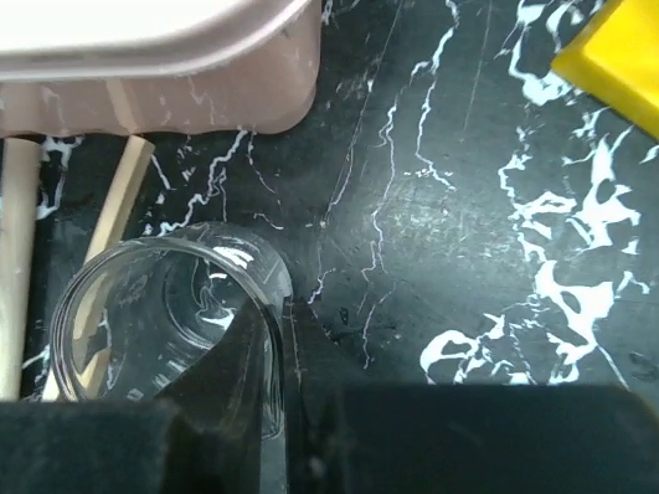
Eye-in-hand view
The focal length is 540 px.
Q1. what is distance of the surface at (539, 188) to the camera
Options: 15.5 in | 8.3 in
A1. 8.3 in

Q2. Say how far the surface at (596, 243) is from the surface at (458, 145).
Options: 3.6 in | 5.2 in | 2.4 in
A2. 2.4 in

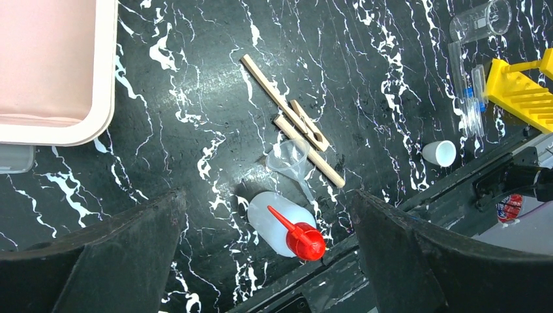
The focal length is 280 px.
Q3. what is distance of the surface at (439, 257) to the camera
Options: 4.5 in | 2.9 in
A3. 2.9 in

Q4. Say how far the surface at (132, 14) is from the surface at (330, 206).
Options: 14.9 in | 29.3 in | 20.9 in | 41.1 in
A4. 14.9 in

